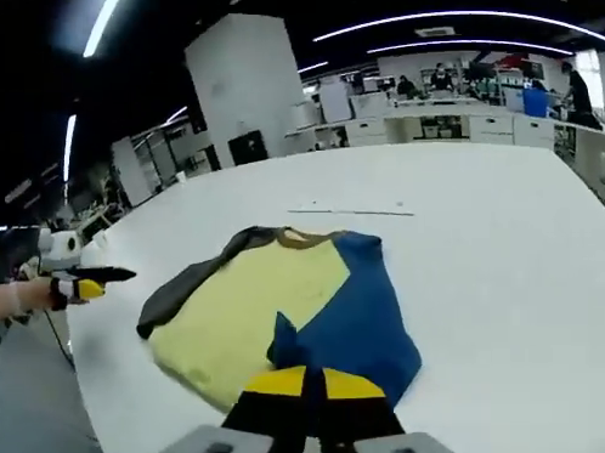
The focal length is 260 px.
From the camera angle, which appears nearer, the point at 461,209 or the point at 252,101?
the point at 461,209

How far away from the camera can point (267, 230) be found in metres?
0.493

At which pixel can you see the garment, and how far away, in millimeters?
[333, 300], 277 millimeters

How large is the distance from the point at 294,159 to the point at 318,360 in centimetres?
104.4

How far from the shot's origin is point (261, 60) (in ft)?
8.461

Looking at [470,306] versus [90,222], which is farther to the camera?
[90,222]

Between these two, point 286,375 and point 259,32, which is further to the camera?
point 259,32

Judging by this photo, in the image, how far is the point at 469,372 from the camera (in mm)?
158

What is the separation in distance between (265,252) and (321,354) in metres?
0.246

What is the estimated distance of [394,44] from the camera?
4694 millimetres

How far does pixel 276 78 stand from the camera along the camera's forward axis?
2775 millimetres

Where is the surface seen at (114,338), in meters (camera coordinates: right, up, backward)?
(-0.328, -0.184, -0.324)

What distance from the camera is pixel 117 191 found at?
447.1cm

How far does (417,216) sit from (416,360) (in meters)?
0.285

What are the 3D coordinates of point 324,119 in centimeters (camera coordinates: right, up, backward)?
(22.2, 109.2, -244.7)

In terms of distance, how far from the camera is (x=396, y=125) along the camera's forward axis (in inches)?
91.51

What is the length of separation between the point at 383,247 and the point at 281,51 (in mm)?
3338

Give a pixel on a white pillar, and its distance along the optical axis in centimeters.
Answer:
[242, 90], 259.5 centimeters

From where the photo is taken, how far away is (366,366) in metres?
0.186
